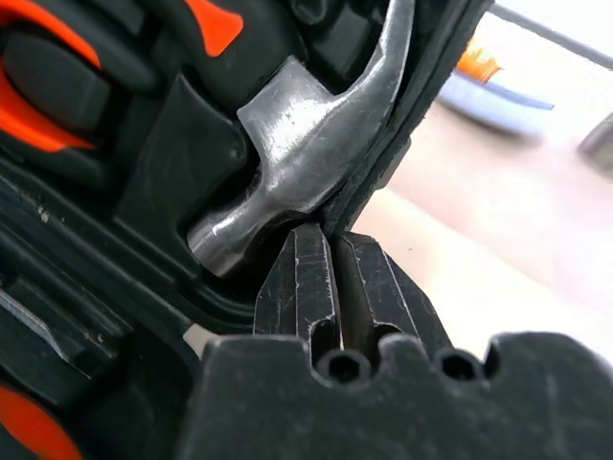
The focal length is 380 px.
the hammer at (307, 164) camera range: 106mm
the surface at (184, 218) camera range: 128mm
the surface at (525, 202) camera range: 289mm
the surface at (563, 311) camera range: 218mm
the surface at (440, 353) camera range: 63mm
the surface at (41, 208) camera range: 138mm
